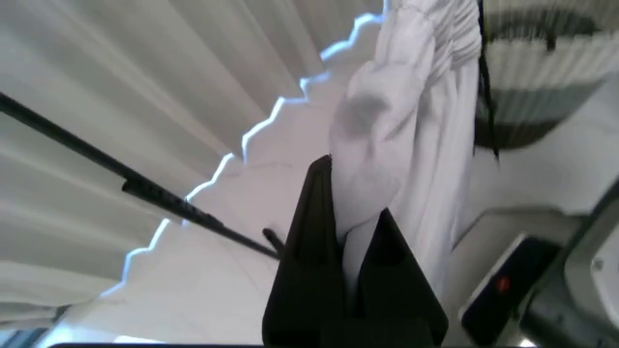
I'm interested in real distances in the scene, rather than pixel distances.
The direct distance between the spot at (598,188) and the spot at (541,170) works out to 0.146 metres.
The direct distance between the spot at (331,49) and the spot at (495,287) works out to 1.288 metres.
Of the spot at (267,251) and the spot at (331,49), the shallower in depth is the spot at (267,251).
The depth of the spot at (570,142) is 1.004 metres.
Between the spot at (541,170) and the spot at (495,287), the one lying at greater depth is the spot at (541,170).
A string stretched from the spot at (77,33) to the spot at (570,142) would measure 1.547 metres.
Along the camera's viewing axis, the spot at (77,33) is 0.902 metres out.
